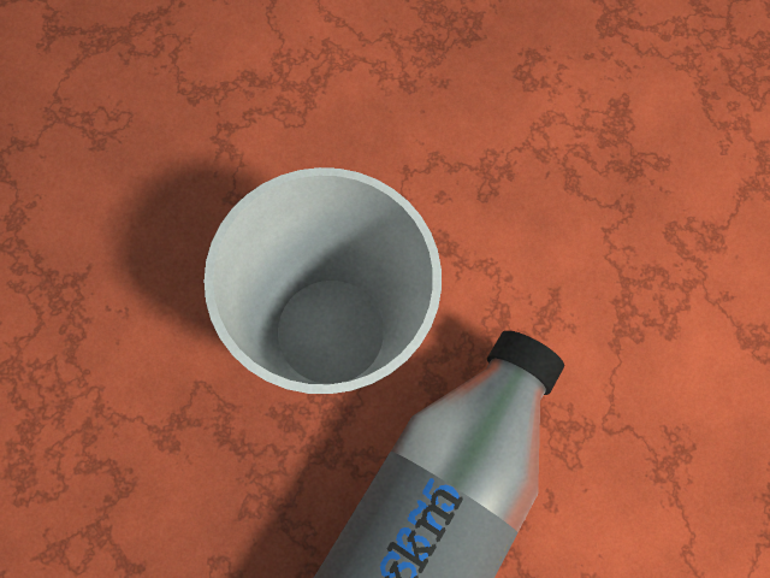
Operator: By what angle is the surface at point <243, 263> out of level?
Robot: around 82 degrees
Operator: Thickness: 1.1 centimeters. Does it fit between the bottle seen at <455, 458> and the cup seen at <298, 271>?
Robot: yes
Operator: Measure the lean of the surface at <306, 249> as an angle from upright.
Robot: around 8 degrees
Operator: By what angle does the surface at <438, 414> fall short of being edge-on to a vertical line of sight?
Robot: around 32 degrees
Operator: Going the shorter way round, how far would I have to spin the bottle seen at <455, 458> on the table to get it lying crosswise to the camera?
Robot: around 58 degrees
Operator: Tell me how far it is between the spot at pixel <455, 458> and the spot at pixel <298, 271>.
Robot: around 10.9 centimeters
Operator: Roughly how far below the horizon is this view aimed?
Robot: around 74 degrees
